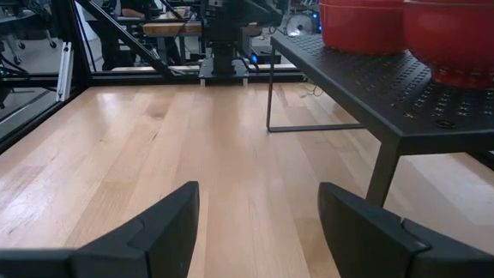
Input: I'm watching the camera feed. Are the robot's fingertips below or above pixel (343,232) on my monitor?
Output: Above
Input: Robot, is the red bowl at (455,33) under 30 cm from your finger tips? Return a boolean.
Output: True
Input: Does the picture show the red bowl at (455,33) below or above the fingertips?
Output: Above
